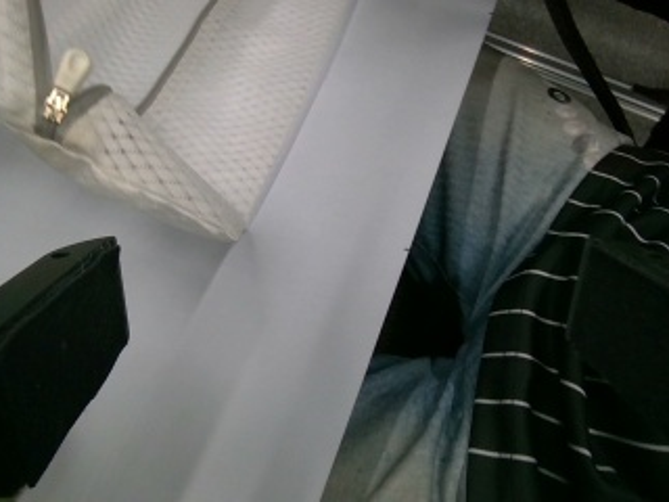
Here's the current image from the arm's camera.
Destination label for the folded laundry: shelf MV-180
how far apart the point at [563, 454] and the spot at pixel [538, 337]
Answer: About 0.060 m.
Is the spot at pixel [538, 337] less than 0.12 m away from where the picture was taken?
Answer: No.
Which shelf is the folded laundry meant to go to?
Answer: The folded laundry should go to shelf MV-180.
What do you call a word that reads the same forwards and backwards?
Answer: A palindrome
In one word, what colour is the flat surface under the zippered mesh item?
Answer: White
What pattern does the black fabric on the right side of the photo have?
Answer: It has thin white stripes.
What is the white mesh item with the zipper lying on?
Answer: A plain pale sheet or board
